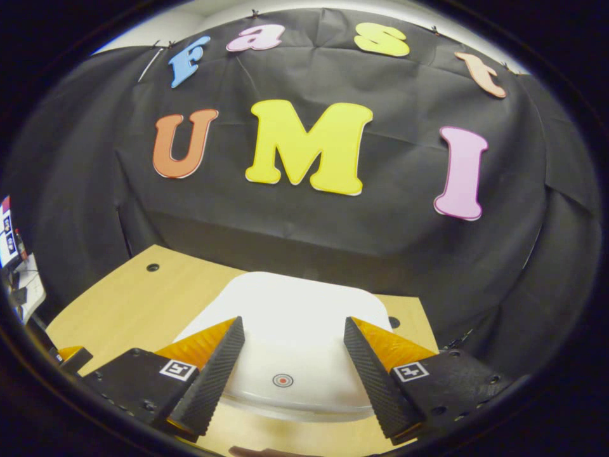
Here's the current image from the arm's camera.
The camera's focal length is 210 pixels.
The estimated depth of pixel column 322, row 300 from the camera is 9.2 inches.
The distance from the camera to pixel column 205, row 171 comes out to 24.2 inches.
A straight line from pixel column 415, row 137 to pixel column 323, row 107 would be 11.0 inches long.
